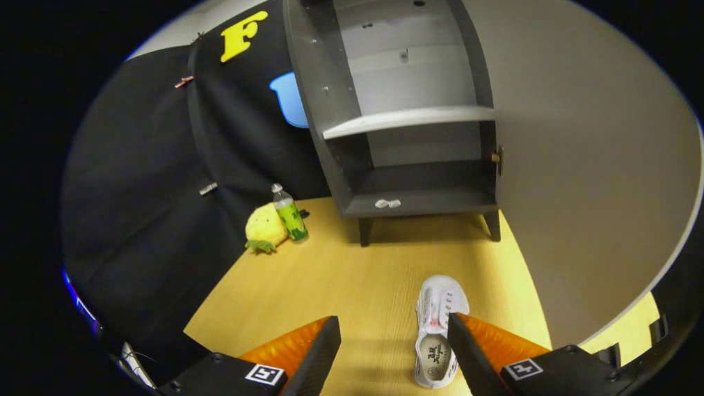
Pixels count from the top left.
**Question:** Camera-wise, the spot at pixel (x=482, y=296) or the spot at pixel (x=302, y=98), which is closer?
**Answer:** spot at pixel (x=482, y=296)

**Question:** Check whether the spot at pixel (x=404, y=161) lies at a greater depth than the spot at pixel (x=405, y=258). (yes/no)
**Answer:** Yes

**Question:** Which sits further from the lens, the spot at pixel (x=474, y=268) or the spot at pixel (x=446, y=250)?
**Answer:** spot at pixel (x=446, y=250)

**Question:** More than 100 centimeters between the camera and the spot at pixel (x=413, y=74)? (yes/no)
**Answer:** No

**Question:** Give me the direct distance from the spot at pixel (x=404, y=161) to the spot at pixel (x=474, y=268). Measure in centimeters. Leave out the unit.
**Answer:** 45.7

